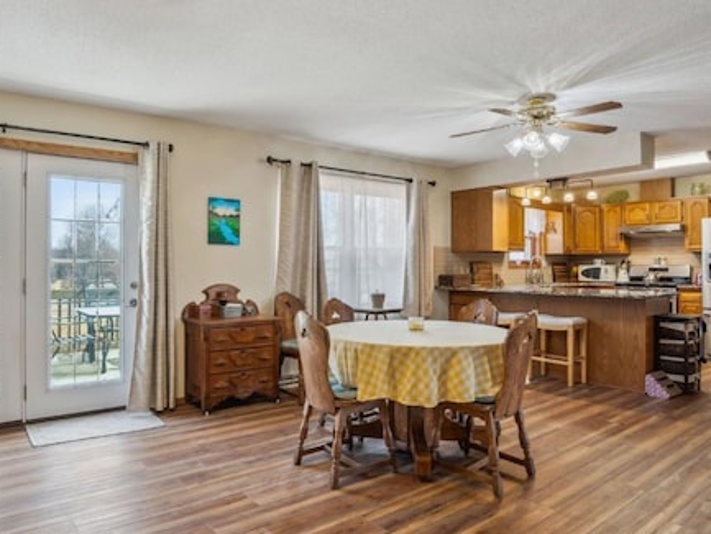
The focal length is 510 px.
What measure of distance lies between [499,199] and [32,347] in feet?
18.3

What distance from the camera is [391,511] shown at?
2.61 m

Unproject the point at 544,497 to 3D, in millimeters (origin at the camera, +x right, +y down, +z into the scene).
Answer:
(977, 1211, 2871)

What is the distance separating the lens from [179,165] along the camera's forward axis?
171 inches

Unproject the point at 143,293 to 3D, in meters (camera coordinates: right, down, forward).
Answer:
(-1.75, 0.21, 4.01)

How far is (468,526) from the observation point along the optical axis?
2.52 m

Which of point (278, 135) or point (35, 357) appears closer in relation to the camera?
point (35, 357)

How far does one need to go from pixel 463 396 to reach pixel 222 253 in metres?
2.68

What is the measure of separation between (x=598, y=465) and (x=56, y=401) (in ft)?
12.5

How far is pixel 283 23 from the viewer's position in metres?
2.63

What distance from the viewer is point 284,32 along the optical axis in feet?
8.96

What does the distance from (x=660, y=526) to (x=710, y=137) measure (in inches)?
169

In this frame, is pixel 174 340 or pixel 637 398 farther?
pixel 637 398

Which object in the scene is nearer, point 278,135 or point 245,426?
point 245,426

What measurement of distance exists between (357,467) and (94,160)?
306 centimetres

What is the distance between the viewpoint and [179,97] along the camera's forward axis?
3751mm

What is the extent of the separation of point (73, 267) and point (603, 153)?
502cm

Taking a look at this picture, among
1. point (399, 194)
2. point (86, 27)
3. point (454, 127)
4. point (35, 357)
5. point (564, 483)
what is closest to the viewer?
point (86, 27)

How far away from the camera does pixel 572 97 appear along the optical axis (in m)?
3.96

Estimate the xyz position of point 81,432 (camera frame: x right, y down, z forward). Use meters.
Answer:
(-1.99, 1.20, 3.49)

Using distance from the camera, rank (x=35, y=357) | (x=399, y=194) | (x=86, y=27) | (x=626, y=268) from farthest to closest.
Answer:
(x=626, y=268), (x=399, y=194), (x=35, y=357), (x=86, y=27)

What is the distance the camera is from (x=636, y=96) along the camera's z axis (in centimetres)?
400

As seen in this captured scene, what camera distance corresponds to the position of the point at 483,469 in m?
3.08
